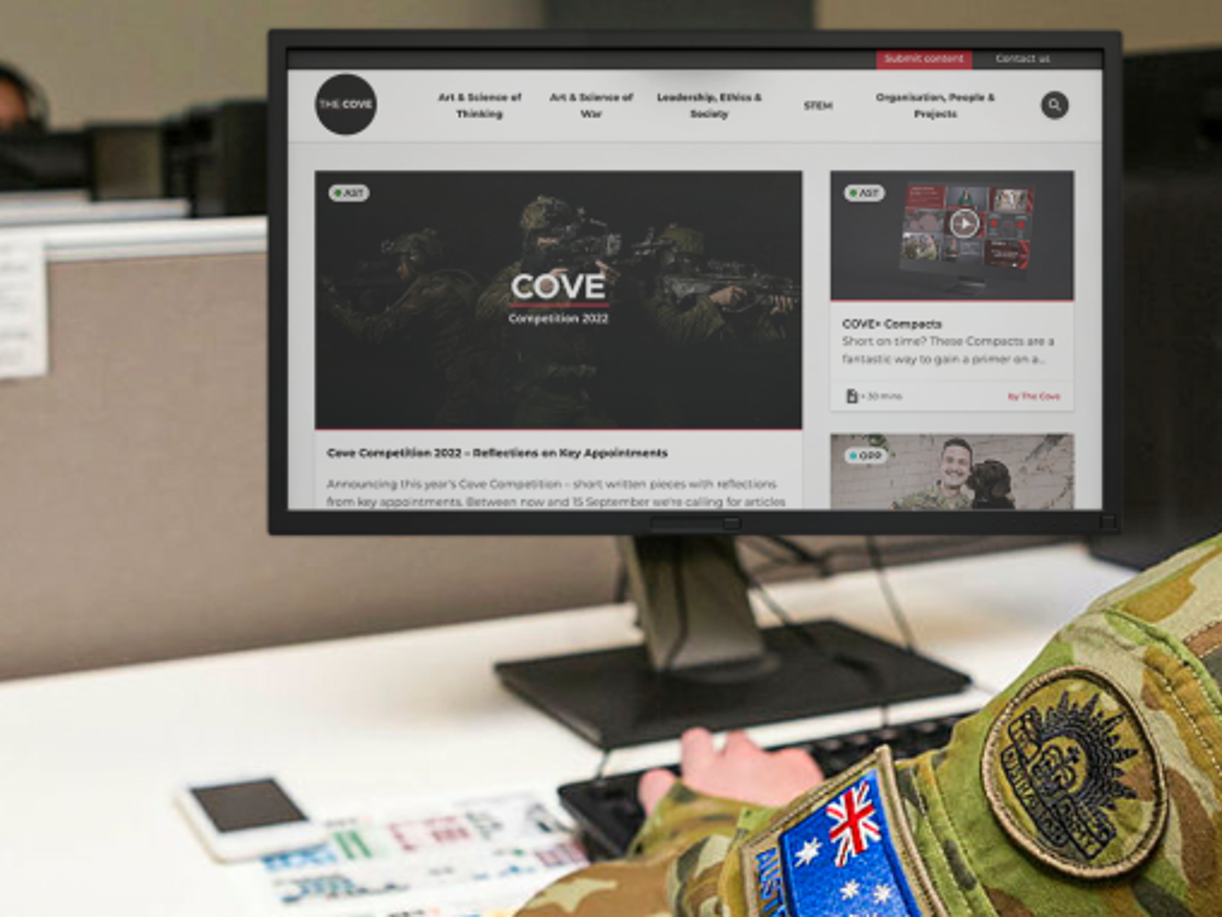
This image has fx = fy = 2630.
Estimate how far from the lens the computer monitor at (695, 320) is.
about 5.3 feet

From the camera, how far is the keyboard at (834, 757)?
about 5.1 feet

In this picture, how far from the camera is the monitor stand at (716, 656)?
about 5.7 feet

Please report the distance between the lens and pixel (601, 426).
about 5.3 feet

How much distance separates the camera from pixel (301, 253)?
about 5.3 feet

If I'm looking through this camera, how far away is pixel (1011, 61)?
about 5.3 feet

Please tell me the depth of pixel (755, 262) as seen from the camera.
about 5.3 feet

